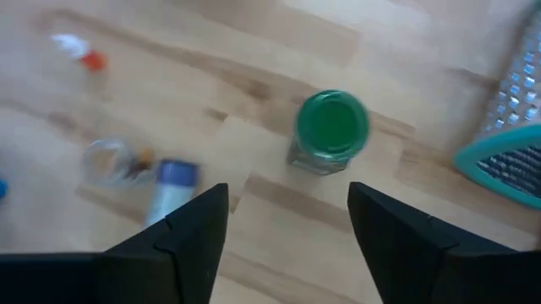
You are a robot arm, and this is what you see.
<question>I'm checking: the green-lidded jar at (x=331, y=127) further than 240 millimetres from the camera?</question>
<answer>No.</answer>
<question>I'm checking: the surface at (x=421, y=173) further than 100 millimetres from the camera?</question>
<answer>Yes.</answer>
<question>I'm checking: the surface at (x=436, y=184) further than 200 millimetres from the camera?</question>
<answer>Yes.</answer>
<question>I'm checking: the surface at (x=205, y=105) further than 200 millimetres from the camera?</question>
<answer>Yes.</answer>
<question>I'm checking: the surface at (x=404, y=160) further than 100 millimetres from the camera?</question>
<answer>Yes.</answer>
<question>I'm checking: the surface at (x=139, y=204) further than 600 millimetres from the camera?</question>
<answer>No.</answer>
